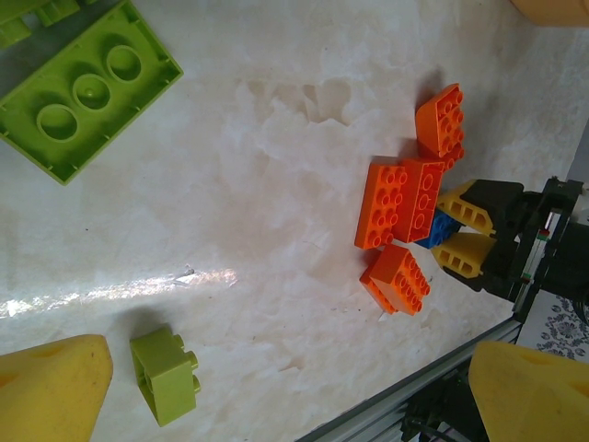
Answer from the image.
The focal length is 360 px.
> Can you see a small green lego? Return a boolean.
true
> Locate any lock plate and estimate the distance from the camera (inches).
lock plate not visible
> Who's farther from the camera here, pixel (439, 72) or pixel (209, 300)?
pixel (439, 72)
